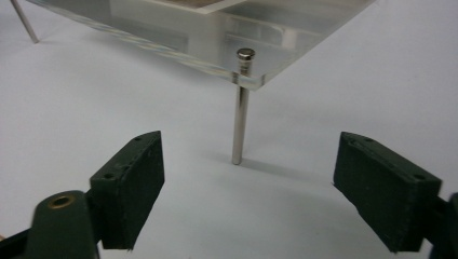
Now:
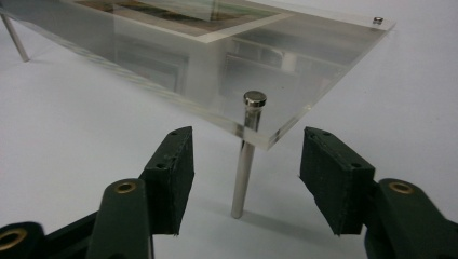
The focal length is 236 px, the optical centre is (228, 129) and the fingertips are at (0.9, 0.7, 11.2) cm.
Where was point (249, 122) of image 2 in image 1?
[242, 72]
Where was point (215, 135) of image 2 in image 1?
[216, 99]
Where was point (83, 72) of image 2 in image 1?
[91, 51]
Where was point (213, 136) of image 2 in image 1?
[214, 100]
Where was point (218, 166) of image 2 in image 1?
[219, 124]
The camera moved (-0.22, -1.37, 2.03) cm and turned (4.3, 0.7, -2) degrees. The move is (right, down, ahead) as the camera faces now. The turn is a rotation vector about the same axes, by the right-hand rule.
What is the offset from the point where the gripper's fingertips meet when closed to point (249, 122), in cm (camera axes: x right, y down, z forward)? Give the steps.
In image 1: (242, 72)
Lens distortion: small
Corrected for the turn = (242, 72) rotated by (-4.3, -0.7, 2) degrees = (241, 91)
Shift in y = 91 - 122 = -31 px
Pixels from centre = 91 - 129 = -38 px
Depth = (focal length * move down - pixels from centre * move ahead) / shift = (236 * (-1.37) - (-38) * 2.03) / (-31) = (-323.32 - (-77.14)) / (-31) = -246.18 / (-31) = 7.9 cm
Right of the camera = (x - centre x) * depth / focal length = (249 - 228) * 7.9 / 236 = 0.7 cm
Down from the camera = (y - centre y) * depth / focal length = (122 - 129) * 7.9 / 236 = -0.2 cm
From the fingertips = (right, down, depth) - fingertips = (0.7, -0.2, 7.9) - (0.9, 0.7, 11.2) = (-0.2, -0.9, -3.3) cm
Would closing now pinch that exact spot? no
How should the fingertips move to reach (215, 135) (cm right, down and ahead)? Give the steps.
In image 1: (216, 99)
Lens distortion: small
Corrected for the turn = (216, 99) rotated by (-4.3, -0.7, 2) degrees = (214, 116)
Shift in y = 116 - 135 = -19 px
Pixels from centre = 116 - 129 = -13 px
Depth = (focal length * move down - pixels from centre * move ahead) / shift = (236 * (-1.37) - (-13) * 2.03) / (-19) = (-323.32 - (-26.39)) / (-19) = -296.93 / (-19) = 15.6 cm
Right of the camera = (x - centre x) * depth / focal length = (215 - 228) * 15.6 / 236 = -0.9 cm
Down from the camera = (y - centre y) * depth / focal length = (135 - 129) * 15.6 / 236 = 0.4 cm
From the fingertips = (right, down, depth) - fingertips = (-0.9, 0.4, 15.6) - (0.9, 0.7, 11.2) = (-1.8, -0.3, 4.4) cm
Would closing now pinch that exact spot? no
